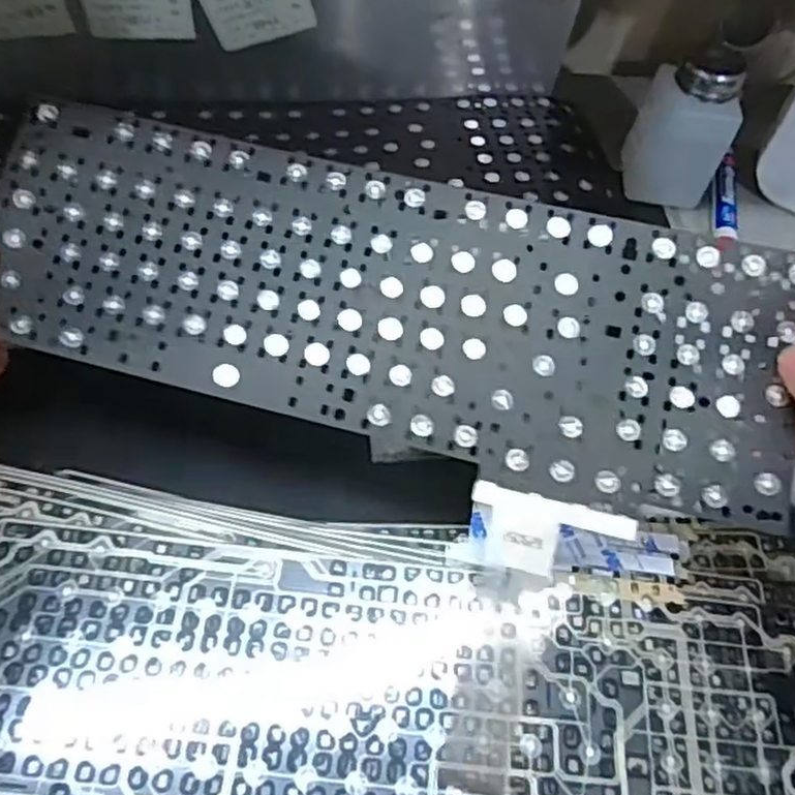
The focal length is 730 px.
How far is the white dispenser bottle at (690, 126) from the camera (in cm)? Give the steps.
Edges: (721, 43), (652, 205)
True size ≈ 11.8 cm
Apparent size = √((721 - 652)² + (205 - 43)²) = 176 px
Distance from the camera = focal length × true size / apparent size = 730 × 11.8 / 176 = 48.9 cm
